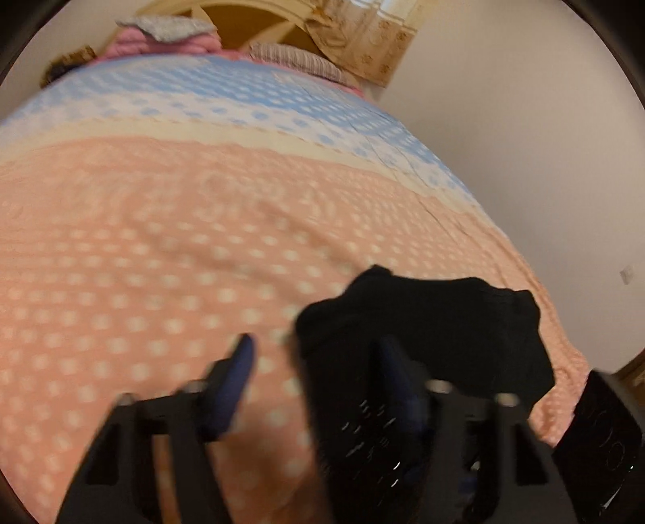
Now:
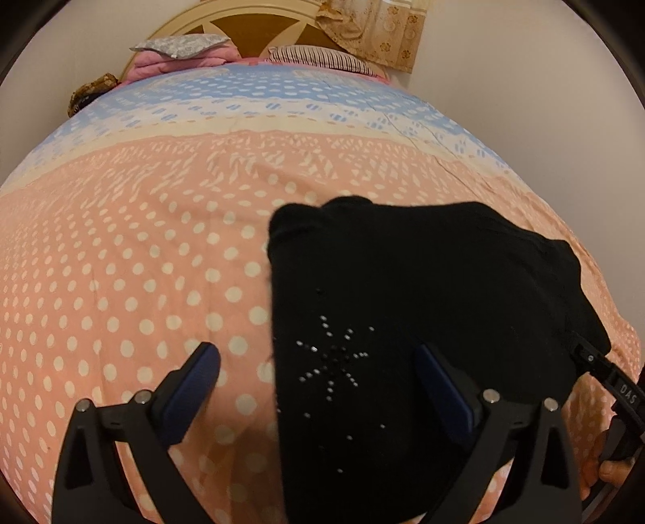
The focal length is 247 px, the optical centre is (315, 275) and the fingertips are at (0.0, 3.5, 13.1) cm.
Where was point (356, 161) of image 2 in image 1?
[353, 202]
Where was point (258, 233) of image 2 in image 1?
[276, 296]
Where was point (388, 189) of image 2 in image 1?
[387, 240]
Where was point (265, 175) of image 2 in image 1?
[271, 216]
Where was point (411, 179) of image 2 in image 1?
[402, 225]
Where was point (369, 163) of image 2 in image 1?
[364, 205]
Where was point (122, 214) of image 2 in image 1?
[102, 242]
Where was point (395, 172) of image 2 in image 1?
[388, 216]
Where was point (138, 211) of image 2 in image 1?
[122, 241]
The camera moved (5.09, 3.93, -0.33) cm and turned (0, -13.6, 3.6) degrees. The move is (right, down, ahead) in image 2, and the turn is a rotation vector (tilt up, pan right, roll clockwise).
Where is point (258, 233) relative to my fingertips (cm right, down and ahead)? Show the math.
In image 1: (276, 296)
Lens distortion: small
Corrected for the turn = (276, 296) rotated by (0, 13.6, -3.6) degrees = (336, 296)
Shift in x = 336 − 258 = 78 px
Pixels from centre = 336 − 315 = 21 px
Depth = (focal length × move right − pixels from centre × move ahead) / shift = (247 × 5.09 − 21 × (-0.33)) / 78 = (1257.23 − (-6.93)) / 78 = 1264.16 / 78 = 16.2 cm
Right of the camera = (x − centre x) × depth / focal length = (258 − 315) × 16.2 / 247 = -3.7 cm
Down from the camera = (y − centre y) × depth / focal length = (233 − 275) × 16.2 / 247 = -2.8 cm
Offset = (right, down, depth) − fingertips = (-3.7, -2.8, 16.2) − (0.0, 3.5, 13.1) = (-3.7, -6.3, 3.1) cm
Between the fingers? no
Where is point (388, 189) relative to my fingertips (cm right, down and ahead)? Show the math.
In image 1: (387, 240)
Lens distortion: small
Corrected for the turn = (387, 240) rotated by (0, 13.6, -3.6) degrees = (454, 229)
Shift in x = 454 − 388 = 66 px
Pixels from centre = 454 − 315 = 139 px
Depth = (focal length × move right − pixels from centre × move ahead) / shift = (247 × 5.09 − 139 × (-0.33)) / 66 = (1257.23 − (-45.87)) / 66 = 1303.1 / 66 = 19.7 cm
Right of the camera ≈ 6.3 cm
Down from the camera ≈ -7.5 cm
Offset = (right, down, depth) − fingertips = (6.3, -7.5, 19.7) − (0.0, 3.5, 13.1) = (6.3, -11.0, 6.6) cm
Between the fingers? no
